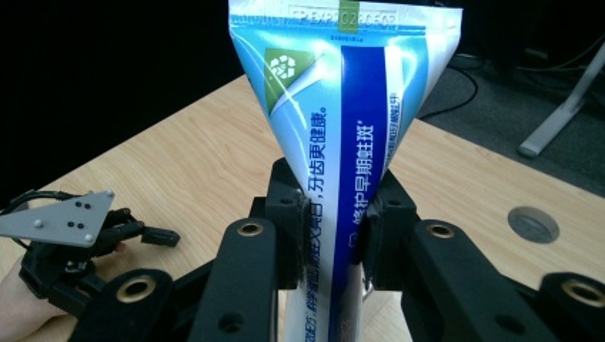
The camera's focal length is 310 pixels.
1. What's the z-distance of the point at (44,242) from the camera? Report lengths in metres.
Looks like 0.256 metres.
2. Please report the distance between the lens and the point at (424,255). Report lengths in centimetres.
6.6 centimetres.
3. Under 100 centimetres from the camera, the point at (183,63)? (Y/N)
Y
